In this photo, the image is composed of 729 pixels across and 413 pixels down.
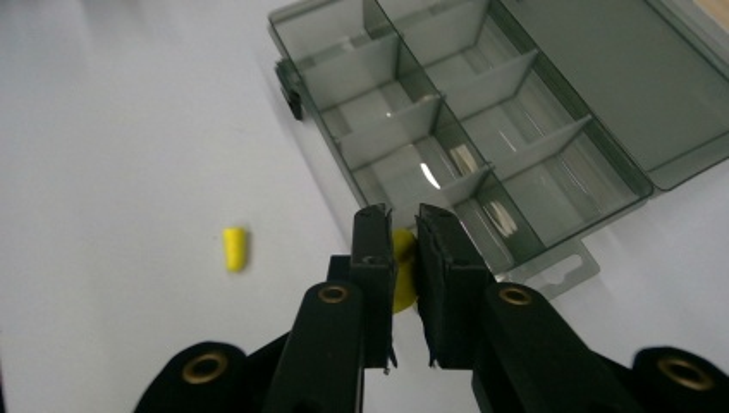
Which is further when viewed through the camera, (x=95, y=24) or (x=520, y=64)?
(x=95, y=24)

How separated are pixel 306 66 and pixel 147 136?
11.9cm

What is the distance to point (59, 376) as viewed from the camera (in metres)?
0.203

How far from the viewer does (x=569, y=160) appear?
22.9 centimetres

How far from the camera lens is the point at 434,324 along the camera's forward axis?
0.078 meters

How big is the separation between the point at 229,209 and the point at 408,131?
0.119 metres

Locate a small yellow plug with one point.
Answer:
[401,274]

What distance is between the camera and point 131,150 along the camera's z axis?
248mm

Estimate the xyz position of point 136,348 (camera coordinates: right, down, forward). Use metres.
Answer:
(-0.126, 0.079, 0.206)

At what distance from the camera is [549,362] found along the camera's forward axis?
0.168ft

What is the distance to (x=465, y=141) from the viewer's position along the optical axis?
0.199 m

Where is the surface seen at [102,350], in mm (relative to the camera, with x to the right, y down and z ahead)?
(-146, 80, 206)

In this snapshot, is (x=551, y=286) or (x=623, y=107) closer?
(x=551, y=286)

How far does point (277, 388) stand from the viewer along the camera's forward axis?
0.157 ft

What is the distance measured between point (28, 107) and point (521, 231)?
1.107ft

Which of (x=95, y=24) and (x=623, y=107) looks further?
(x=95, y=24)

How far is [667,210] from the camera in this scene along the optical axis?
219mm

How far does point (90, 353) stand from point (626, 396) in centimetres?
25.1
